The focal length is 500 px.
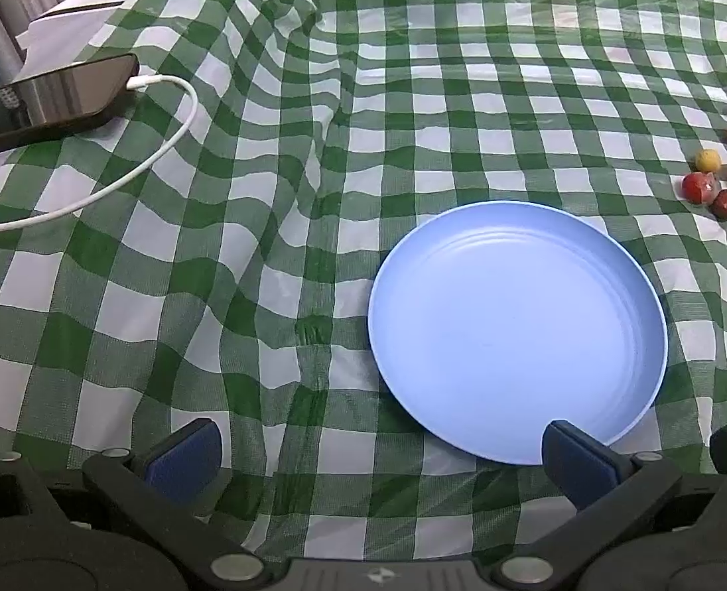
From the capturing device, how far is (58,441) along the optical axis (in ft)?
0.559

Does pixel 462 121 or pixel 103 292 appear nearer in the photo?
pixel 103 292

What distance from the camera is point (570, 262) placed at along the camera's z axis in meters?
0.340

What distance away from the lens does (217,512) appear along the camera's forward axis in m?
0.229

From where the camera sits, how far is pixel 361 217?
1.280 feet

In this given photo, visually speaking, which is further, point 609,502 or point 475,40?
point 475,40

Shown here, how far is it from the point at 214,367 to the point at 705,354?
0.314 m

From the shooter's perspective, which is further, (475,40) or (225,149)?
(475,40)

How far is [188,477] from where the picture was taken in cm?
11.5

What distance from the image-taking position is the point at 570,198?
0.385m

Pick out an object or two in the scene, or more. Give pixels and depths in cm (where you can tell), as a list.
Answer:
- empty light blue plate (516, 326): 32.2 cm
- black phone (35, 107): 25.3 cm
- white charging cable (105, 191)

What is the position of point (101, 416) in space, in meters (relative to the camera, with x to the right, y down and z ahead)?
(-0.114, 0.052, 0.188)

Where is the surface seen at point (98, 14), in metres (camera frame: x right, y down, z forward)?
(-0.235, -0.247, 0.335)

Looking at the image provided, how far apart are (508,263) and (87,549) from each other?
13.00 inches

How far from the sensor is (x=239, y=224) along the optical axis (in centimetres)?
29.4

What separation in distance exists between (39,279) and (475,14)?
0.557 meters

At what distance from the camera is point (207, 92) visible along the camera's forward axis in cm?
35.3

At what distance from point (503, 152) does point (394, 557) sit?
0.347 metres
